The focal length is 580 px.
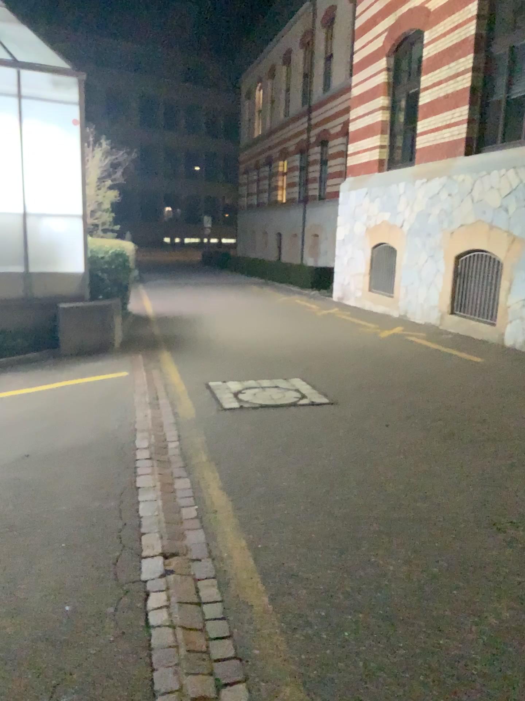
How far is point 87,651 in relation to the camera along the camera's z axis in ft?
7.05

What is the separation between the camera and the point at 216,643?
7.26 feet

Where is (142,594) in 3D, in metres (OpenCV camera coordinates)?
(-0.51, 1.07, 2.49)

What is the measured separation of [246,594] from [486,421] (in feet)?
10.0

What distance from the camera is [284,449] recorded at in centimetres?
426

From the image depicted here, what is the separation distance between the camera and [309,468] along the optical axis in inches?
154

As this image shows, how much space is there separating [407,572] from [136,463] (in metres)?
1.93

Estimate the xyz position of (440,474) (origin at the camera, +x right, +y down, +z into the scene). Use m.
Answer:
(1.17, 0.86, 3.83)

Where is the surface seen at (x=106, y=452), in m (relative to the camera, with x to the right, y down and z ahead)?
(-1.08, 0.76, 4.08)

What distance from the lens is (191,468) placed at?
3.89 meters

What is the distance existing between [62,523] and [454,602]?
1979 millimetres

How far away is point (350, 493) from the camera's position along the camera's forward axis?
11.6 feet

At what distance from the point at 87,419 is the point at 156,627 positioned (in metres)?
2.73

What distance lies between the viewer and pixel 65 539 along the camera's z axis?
2.94 meters

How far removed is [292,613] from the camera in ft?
7.86

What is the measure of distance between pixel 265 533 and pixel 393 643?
3.19ft

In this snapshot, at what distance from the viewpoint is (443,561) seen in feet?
9.14
